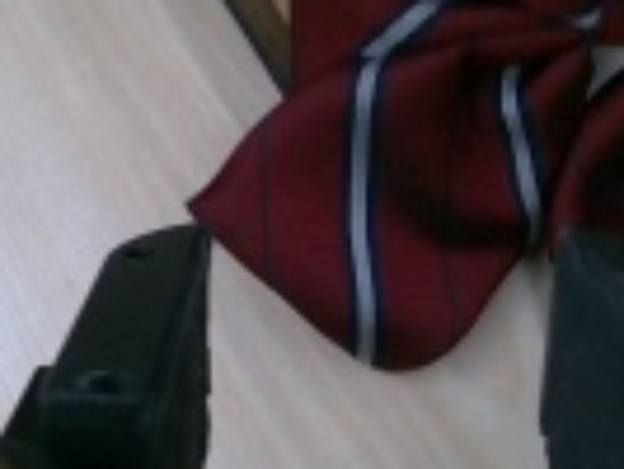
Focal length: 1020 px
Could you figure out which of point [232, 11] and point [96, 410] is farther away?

That would be point [232, 11].

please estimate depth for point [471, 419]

Roughly 22.5 centimeters from the viewpoint.

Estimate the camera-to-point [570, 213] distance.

That's 21.6 centimeters.

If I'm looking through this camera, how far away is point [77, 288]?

Looks like 24.3 centimeters.

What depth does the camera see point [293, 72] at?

Estimated at 21.3 centimeters.

